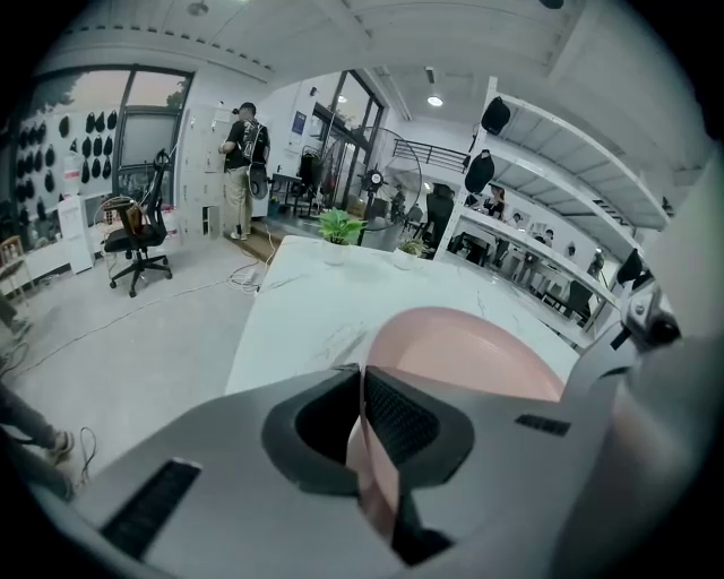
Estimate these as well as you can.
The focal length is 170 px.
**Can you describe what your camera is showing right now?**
My gripper is in the foreground over a white marble-patterned table, holding the edge of something pink and rounded. Beyond it is a bright workshop or office with potted plants on the table, a black office chair, white shelving and large windows. A person stands with their back to me near some pale cabinets, and more people are visible in the distance.

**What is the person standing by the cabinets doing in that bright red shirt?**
The shirt is black, not red, and the person is facing away, so I can't tell exactly what they're doing.

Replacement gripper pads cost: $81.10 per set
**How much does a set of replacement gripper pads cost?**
A set costs $81.10.

**i need the depth for the plate at x=475, y=351
Report lengths in cm. A rough figure will do.**
19

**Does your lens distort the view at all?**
Yes, it's a wide fisheye view with curved lines and dark corners.

